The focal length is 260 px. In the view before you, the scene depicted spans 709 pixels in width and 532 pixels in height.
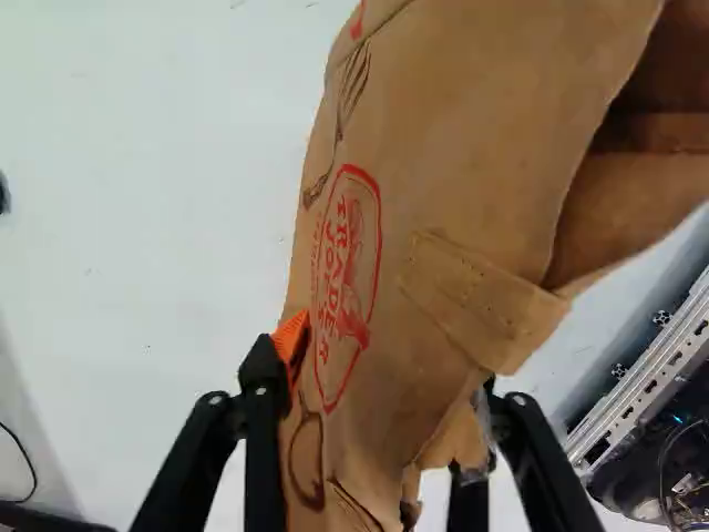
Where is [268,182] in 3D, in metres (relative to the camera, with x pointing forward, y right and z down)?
(0.348, -0.127, -0.124)

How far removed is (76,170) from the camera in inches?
13.53

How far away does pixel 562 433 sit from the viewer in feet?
1.63

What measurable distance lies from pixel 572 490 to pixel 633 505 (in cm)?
50.0

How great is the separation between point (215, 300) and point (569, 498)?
17.42 inches

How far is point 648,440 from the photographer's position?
359 millimetres

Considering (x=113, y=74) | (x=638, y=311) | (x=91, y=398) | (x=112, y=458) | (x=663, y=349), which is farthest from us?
(x=112, y=458)

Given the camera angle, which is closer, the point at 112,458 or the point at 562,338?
the point at 562,338

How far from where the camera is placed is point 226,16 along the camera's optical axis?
287 mm

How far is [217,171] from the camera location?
0.34 m

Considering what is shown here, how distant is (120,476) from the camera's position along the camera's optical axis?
55.9 centimetres

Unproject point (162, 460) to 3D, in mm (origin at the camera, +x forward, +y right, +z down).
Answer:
(537, -421, 382)

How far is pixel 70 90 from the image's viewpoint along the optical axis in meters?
0.31

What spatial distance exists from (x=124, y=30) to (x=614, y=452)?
86.5 cm

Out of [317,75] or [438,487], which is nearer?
[317,75]

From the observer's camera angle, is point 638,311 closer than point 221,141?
No

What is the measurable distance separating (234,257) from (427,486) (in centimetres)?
58.6

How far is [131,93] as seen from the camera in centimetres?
31.3

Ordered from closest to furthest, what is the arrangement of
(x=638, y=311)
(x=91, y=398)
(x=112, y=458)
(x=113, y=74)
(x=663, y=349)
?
(x=113, y=74)
(x=663, y=349)
(x=638, y=311)
(x=91, y=398)
(x=112, y=458)

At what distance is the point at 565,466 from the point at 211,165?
0.42 metres

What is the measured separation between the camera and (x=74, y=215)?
0.36m

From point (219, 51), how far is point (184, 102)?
2.89 inches

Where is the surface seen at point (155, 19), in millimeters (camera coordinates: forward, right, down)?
(287, -240, -294)
